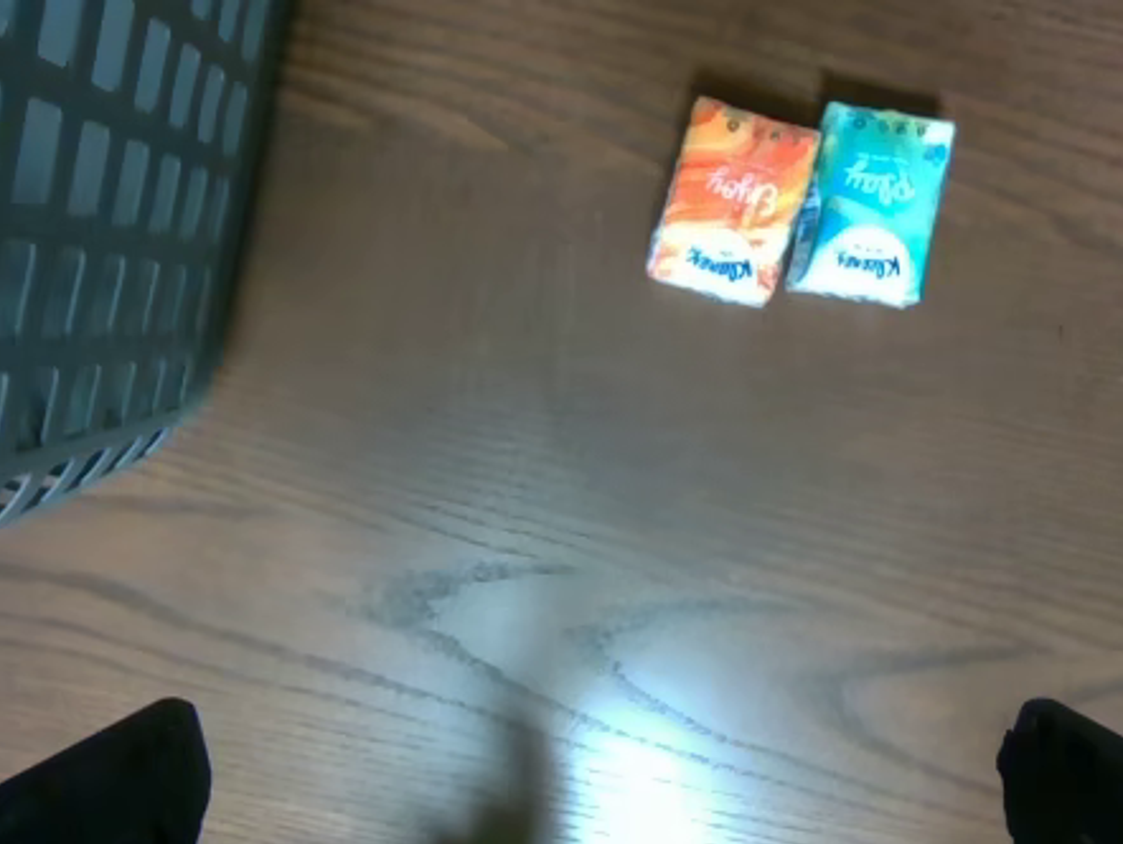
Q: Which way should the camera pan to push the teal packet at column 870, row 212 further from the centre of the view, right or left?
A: left
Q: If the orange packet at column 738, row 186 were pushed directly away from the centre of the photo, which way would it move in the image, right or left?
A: right
